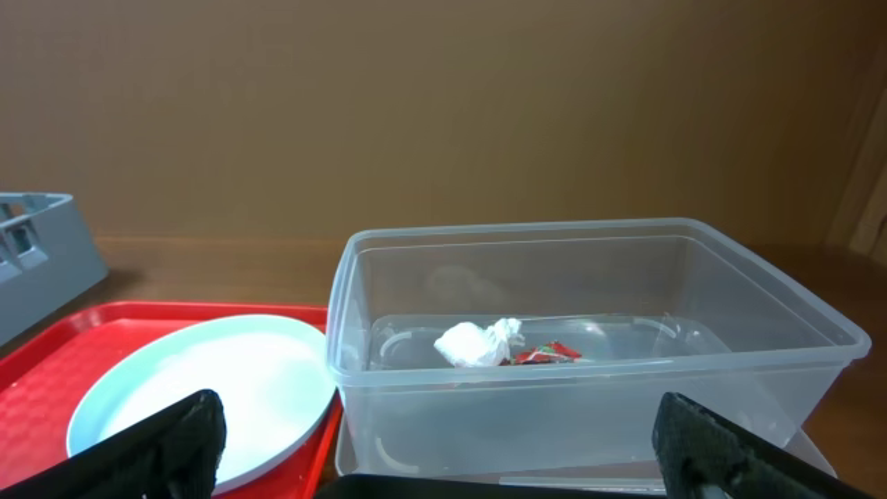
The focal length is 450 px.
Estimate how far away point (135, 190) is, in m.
0.62
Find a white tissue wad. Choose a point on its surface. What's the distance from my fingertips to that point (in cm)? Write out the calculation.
Where the fingertips would meet: at (438, 412), depth ≈ 9.5 cm
White tissue wad: at (473, 347), depth ≈ 36.2 cm
Ahead = object depth − fingertip depth = 36.2 − 9.5 = 26.7 cm
Right of the fingertips ≈ 2.7 cm
Down from the fingertips ≈ 4.5 cm
Total distance = √(ahead² + right² + down²) = √(26.7² + 2.7² + 4.5²) = 27.2 cm
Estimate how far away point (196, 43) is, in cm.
53.2
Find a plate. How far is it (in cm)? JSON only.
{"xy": [247, 355], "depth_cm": 39.0}
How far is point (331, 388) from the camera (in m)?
0.33
